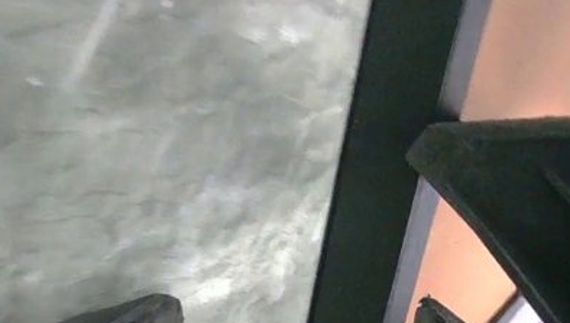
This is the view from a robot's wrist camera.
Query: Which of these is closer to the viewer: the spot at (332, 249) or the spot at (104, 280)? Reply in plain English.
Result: The nearer one is the spot at (104, 280).
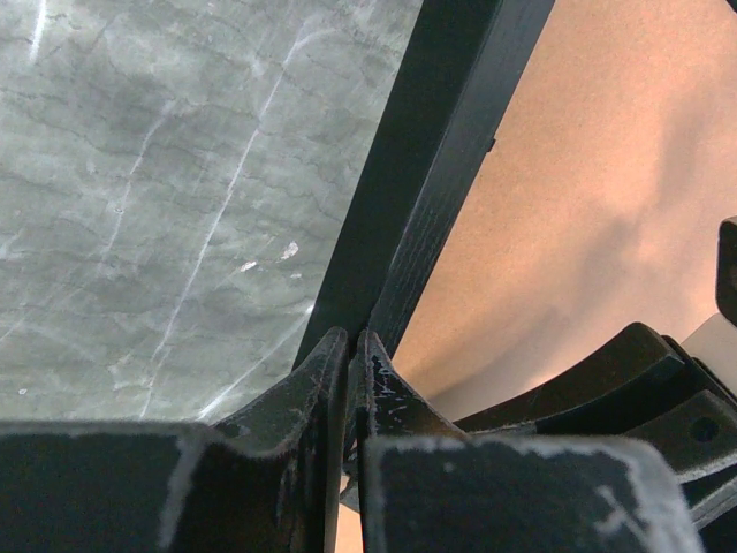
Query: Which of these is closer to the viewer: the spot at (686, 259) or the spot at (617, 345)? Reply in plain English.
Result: The nearer one is the spot at (617, 345).
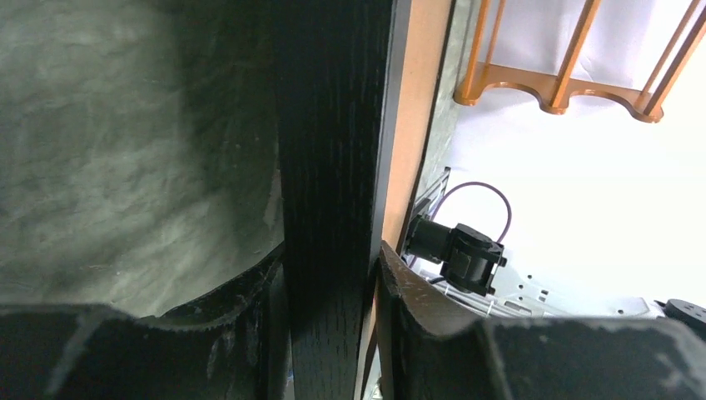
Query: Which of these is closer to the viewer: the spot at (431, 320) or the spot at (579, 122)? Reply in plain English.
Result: The nearer one is the spot at (431, 320).
